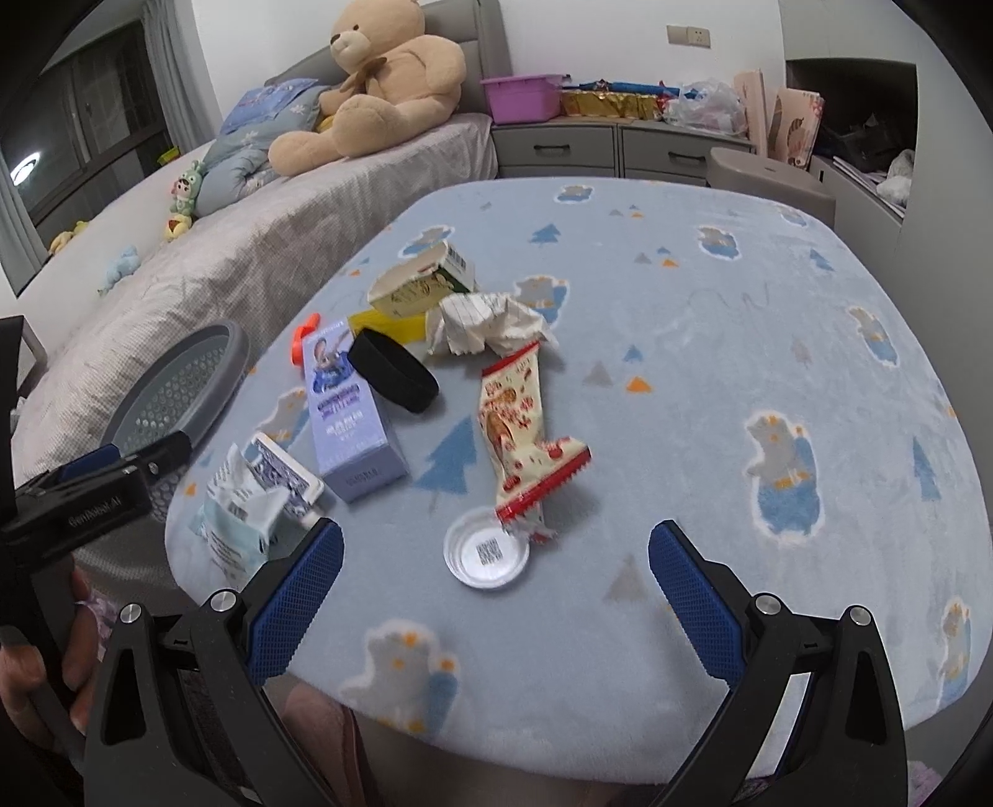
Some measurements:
### What's the paper at x=463, y=323's width?
3.8 centimeters

### As seen in the photo, which lies farther from the camera: the paper at x=463, y=323 or the red-and-cream snack wrapper?
the paper

